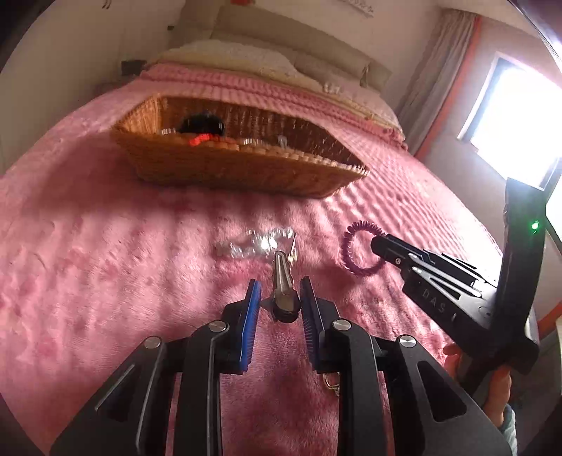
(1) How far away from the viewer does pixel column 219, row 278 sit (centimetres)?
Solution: 14.7
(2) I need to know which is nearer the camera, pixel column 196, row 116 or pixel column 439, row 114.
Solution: pixel column 196, row 116
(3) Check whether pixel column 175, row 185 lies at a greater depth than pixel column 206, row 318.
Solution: yes
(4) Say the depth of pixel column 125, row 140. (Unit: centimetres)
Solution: 13.1
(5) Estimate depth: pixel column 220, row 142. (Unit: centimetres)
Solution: 16.0
